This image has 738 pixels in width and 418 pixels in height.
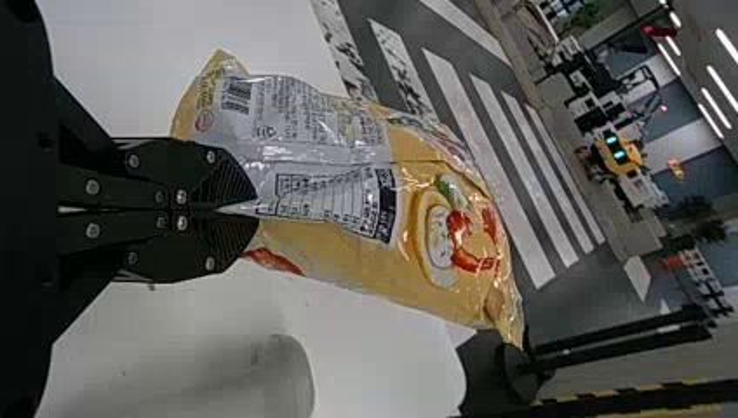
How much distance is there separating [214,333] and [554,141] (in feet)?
20.319

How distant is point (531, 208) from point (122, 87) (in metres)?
3.614

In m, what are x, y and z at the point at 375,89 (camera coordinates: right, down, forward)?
(0.001, -0.732, 2.350)

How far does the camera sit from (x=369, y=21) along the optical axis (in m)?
2.763

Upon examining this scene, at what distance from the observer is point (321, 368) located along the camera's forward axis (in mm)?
359

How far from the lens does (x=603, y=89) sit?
26.607 feet

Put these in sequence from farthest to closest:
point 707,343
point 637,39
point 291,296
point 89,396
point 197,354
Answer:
point 637,39, point 707,343, point 291,296, point 197,354, point 89,396

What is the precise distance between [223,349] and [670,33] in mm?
6548

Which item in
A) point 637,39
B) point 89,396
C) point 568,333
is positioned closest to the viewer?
point 89,396

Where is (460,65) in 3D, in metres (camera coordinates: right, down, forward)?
(0.895, -1.489, 3.948)

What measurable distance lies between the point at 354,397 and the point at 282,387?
0.142 meters

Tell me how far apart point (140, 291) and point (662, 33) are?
656.9cm

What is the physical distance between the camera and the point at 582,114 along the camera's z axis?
7827mm

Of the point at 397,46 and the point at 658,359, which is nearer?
the point at 658,359

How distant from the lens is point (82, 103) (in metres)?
0.312

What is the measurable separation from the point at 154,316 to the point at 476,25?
6.029 metres

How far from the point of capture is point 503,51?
6.026 metres

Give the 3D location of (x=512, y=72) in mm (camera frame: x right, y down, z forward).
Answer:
(2117, -2079, 5790)

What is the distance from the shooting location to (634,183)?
7233mm

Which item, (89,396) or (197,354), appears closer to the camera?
(89,396)

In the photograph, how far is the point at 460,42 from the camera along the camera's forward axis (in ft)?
14.327

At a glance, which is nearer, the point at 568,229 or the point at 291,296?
the point at 291,296

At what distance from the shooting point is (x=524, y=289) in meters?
2.629
